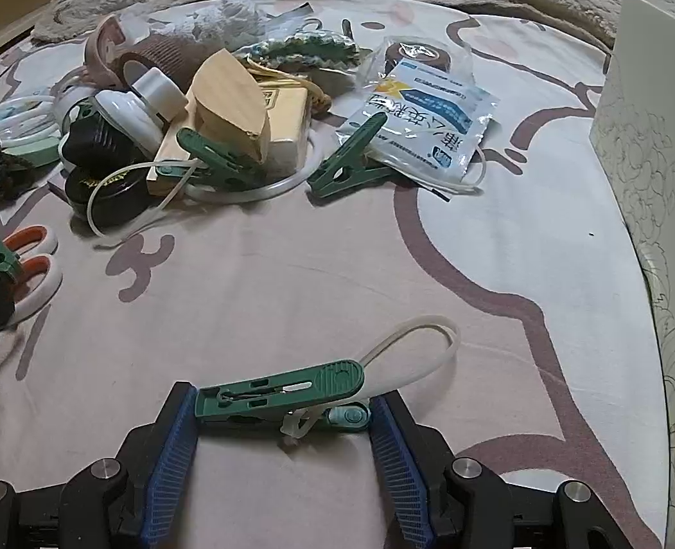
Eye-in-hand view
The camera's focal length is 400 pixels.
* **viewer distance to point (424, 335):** 0.135 meters
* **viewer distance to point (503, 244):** 0.163 meters
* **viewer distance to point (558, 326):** 0.136 meters
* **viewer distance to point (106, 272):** 0.151 meters
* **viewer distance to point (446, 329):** 0.136 meters
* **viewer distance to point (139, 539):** 0.056 meters
